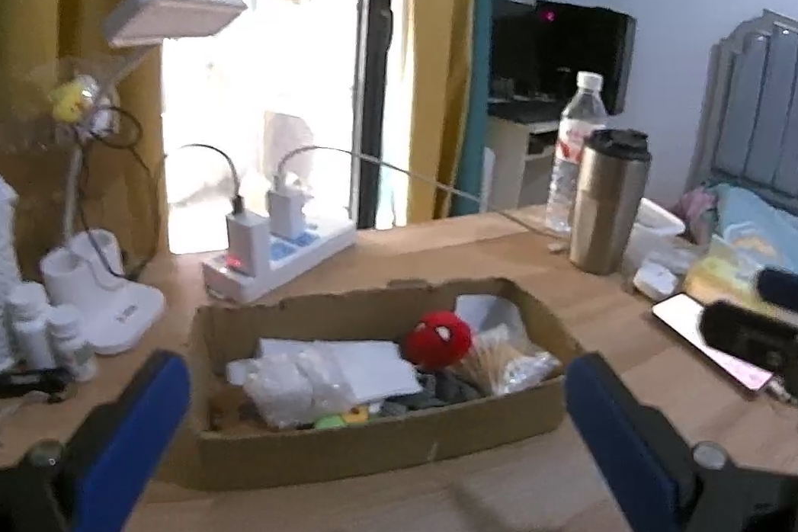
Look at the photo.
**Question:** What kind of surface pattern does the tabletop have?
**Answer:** The tabletop has a light wood-grain pattern.

**Question:** width of the red plush spider-mask ball at (440, 338), in mm?
**Answer:** 47 mm

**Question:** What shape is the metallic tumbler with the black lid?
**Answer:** Roughly cylindrical

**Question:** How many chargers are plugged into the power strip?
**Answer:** Two chargers

